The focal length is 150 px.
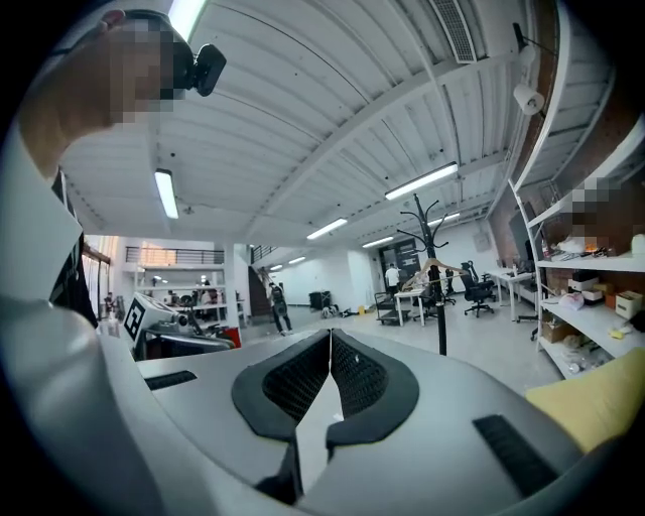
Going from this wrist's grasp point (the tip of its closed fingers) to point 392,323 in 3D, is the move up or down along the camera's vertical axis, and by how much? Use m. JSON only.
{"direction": "down", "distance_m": 1.639}

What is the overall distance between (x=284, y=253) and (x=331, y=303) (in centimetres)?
257.3

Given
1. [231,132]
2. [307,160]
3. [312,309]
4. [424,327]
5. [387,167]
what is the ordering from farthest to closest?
[312,309] > [424,327] > [387,167] > [307,160] > [231,132]

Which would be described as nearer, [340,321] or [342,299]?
[340,321]

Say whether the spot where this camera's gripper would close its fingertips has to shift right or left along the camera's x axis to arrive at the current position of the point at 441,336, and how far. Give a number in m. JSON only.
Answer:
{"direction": "right", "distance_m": 0.760}

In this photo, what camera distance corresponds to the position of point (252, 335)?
3666 mm

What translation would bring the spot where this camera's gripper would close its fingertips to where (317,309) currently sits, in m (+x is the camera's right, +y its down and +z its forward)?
(-0.405, 2.048, 5.720)

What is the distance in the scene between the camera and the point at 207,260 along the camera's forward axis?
506.3 cm

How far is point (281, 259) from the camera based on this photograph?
5647 mm

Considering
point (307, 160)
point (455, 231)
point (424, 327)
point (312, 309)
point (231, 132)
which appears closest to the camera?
point (231, 132)

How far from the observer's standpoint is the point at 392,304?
3325 mm

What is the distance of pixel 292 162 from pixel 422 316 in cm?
371.6

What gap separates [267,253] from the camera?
18.663 feet

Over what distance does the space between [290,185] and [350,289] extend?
3982 mm

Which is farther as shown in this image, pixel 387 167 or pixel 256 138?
pixel 387 167

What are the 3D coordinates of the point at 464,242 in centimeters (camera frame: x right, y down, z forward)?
(475.6, -51.7, 426.3)

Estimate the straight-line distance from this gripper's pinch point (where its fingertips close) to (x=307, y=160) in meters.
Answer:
2.186

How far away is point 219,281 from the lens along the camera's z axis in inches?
151.28

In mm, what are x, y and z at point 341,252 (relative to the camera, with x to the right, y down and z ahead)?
(456, -164, 5355)

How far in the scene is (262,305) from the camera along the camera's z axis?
222.60 inches

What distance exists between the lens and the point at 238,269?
529.9 cm

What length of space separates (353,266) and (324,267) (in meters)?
1.129

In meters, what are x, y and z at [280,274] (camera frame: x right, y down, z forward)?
(-2.218, 0.819, 6.851)

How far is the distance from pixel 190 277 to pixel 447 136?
21.915 ft

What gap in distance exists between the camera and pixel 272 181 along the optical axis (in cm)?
223.7

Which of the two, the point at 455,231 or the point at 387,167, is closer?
the point at 387,167

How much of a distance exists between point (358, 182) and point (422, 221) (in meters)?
1.948
